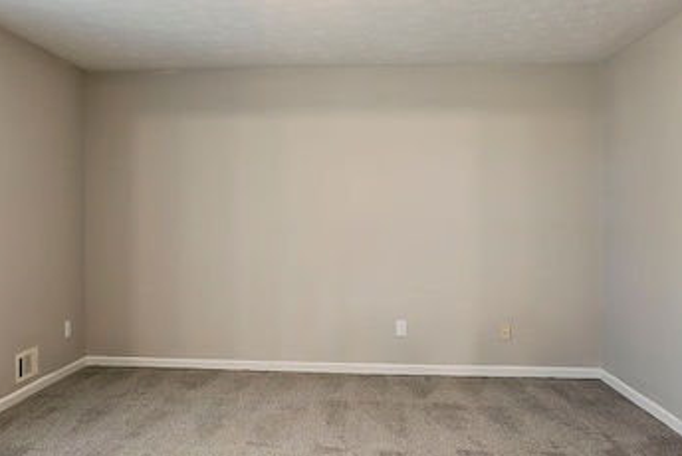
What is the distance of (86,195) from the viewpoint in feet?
16.4

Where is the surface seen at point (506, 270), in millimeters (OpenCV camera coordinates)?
(1223, 310, 5196)

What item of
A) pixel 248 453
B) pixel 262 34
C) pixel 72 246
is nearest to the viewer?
pixel 248 453

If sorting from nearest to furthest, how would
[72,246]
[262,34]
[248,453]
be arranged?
1. [248,453]
2. [262,34]
3. [72,246]

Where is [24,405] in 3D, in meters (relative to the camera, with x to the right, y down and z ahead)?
(-2.04, 1.15, 3.93)

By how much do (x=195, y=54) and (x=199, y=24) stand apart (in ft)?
2.46

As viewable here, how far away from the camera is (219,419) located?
3887 millimetres

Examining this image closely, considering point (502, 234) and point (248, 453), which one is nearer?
point (248, 453)

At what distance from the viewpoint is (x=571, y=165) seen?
203 inches

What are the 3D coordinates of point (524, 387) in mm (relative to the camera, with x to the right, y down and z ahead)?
(1251, 1112, 4891)

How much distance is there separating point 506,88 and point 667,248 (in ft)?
5.44

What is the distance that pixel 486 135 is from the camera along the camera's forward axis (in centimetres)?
513

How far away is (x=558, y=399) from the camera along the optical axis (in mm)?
4609

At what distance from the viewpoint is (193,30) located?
12.7 ft

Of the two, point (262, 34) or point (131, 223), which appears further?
point (131, 223)

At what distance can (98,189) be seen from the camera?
5.01 metres

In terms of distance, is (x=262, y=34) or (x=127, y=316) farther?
(x=127, y=316)

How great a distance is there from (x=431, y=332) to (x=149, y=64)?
3.02 metres

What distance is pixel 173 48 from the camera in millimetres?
4273

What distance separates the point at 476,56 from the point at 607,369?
2479mm

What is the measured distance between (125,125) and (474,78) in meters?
2.80

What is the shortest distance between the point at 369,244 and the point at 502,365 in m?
1.34

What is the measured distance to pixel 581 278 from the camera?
17.1ft
